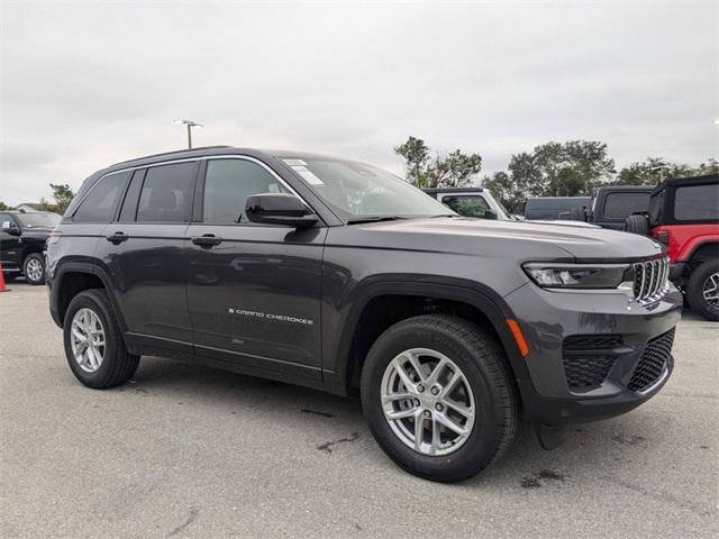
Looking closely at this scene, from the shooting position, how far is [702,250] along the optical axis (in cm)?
704

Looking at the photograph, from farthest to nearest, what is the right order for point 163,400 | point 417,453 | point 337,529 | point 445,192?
point 445,192 > point 163,400 > point 417,453 > point 337,529

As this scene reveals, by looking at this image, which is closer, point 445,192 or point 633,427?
point 633,427

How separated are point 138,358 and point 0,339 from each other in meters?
3.01

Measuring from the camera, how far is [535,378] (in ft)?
8.34

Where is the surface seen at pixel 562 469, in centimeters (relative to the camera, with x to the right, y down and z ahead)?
(109, 108, 294)

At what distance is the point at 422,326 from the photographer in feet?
9.18

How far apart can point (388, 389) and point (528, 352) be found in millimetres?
798

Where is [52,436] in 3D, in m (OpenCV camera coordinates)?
(-1.97, 1.07, 3.50)

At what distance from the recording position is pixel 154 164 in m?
4.30

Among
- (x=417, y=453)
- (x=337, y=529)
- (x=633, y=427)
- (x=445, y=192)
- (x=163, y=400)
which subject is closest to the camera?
(x=337, y=529)

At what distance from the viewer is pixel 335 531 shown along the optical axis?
7.90 ft

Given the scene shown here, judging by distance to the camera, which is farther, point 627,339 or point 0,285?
point 0,285

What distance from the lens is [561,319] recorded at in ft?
8.09

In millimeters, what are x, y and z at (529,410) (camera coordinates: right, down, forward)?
(806, 668, 2592)

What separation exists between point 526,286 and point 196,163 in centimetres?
256

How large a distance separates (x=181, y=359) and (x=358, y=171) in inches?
74.4

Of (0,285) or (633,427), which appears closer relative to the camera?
(633,427)

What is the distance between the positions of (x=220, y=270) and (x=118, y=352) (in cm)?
146

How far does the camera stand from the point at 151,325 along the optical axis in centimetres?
407

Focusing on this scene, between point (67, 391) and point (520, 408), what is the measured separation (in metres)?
3.62

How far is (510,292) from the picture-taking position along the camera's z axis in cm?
255

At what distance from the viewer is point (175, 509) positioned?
260cm
